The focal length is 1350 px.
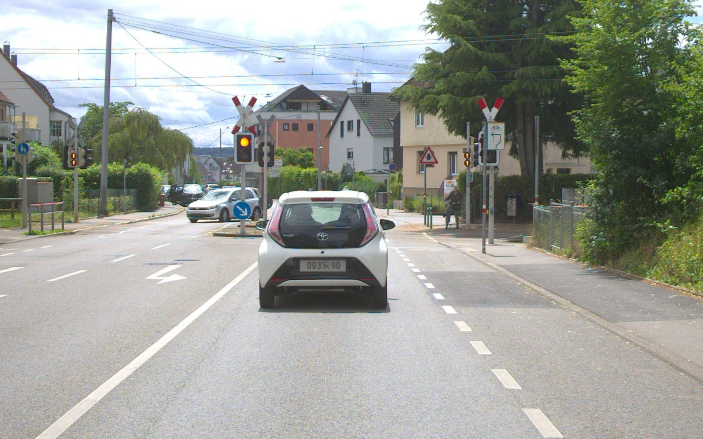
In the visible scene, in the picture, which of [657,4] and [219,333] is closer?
[219,333]

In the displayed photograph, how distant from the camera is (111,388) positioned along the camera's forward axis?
1013cm

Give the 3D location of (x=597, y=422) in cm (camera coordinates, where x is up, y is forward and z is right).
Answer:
(-133, 887, 161)

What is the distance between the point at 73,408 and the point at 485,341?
5.33 meters

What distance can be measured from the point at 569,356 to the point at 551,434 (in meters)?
3.98

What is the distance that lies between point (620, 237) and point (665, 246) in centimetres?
229

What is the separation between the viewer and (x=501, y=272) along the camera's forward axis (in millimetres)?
24637

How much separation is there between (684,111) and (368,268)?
31.3ft

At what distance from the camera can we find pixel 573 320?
51.8ft

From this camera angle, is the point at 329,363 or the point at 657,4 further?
the point at 657,4

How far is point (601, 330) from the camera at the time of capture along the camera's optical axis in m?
14.8

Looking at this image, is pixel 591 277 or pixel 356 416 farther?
pixel 591 277

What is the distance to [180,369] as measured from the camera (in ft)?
36.5

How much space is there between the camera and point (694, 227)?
22134mm

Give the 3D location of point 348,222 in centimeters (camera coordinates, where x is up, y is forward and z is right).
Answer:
(-3, 1637, -3)

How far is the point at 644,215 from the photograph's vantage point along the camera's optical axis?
25.0m

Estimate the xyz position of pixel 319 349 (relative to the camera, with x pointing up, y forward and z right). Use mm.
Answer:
(-1206, 12558, -302)

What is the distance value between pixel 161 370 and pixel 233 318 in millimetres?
4327

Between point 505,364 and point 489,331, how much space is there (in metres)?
2.67

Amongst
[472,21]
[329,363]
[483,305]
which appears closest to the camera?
[329,363]

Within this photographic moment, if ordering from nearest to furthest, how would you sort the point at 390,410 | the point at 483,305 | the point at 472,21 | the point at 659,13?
the point at 390,410
the point at 483,305
the point at 659,13
the point at 472,21

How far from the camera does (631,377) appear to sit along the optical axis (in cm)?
1103

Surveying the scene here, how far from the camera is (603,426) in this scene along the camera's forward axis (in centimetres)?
863
